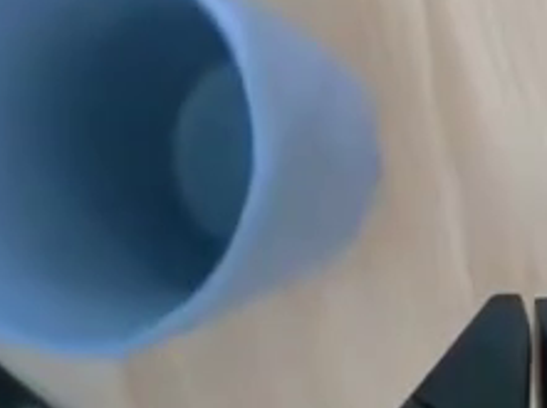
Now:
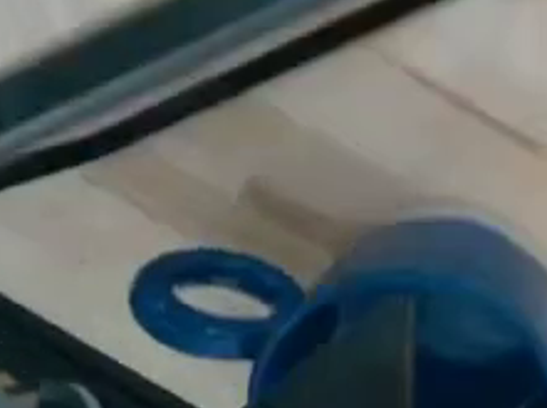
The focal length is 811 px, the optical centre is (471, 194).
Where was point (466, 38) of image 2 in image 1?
out of view
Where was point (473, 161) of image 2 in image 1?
out of view
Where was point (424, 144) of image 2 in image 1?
out of view
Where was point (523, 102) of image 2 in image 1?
out of view
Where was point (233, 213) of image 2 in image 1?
out of view
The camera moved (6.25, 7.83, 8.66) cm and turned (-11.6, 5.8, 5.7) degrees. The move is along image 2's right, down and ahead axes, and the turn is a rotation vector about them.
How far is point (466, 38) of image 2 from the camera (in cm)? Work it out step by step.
Match in image 1: out of view, so can't triangulate
Estimated depth ≈ 31.2 cm
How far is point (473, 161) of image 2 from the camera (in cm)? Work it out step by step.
Match in image 1: out of view, so can't triangulate
Estimated depth ≈ 32.2 cm
